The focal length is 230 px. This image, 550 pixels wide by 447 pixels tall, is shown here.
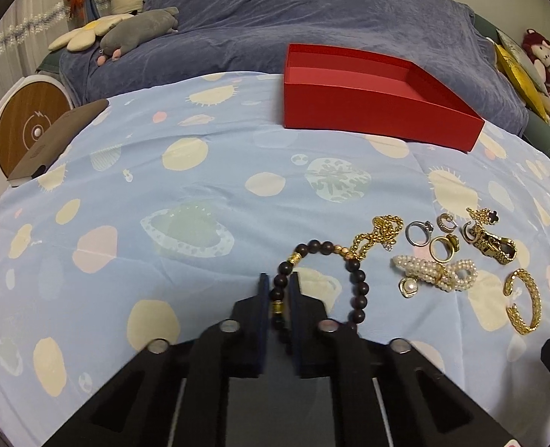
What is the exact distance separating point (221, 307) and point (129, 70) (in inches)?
38.80

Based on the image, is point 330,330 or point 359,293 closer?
point 330,330

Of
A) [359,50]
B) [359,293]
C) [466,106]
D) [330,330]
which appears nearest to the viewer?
[330,330]

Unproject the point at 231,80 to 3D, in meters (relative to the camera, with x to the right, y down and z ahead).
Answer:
(-0.069, -0.220, 0.308)

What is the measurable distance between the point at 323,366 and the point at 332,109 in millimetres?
209

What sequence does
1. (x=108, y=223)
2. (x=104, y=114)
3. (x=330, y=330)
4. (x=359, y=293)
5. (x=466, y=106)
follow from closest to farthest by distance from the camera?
(x=330, y=330) < (x=359, y=293) < (x=108, y=223) < (x=466, y=106) < (x=104, y=114)

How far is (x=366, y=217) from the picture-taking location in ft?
0.506

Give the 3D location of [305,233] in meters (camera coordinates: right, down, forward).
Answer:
(0.019, 0.006, 0.147)

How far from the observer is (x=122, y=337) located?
103mm

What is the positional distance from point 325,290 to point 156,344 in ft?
0.298

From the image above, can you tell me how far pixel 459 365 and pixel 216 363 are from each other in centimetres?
13.9

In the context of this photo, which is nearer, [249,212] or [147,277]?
[147,277]

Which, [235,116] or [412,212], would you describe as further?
[235,116]

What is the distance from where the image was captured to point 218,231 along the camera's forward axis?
0.482ft

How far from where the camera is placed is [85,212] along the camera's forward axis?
0.161 meters

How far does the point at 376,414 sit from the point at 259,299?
0.227 feet

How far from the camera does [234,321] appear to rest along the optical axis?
0.267 ft

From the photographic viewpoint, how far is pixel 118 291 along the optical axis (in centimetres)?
12.1

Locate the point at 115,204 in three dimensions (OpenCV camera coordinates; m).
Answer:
(-0.135, -0.016, 0.164)

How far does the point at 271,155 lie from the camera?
7.59 inches

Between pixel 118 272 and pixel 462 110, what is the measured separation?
40.2 centimetres

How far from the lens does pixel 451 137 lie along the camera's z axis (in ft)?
0.651

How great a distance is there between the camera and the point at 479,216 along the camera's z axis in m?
0.155
